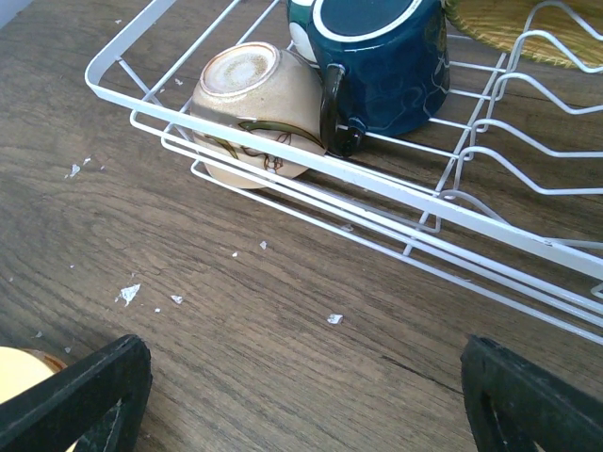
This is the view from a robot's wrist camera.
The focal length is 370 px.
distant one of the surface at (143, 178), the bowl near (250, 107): surface at (143, 178)
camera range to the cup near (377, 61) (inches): 9
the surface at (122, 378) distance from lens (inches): 3
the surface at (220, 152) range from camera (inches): 10
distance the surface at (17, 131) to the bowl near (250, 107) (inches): 13
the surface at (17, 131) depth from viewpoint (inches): 16
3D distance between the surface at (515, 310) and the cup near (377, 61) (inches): 7
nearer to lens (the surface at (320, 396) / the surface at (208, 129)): surface at (208, 129)
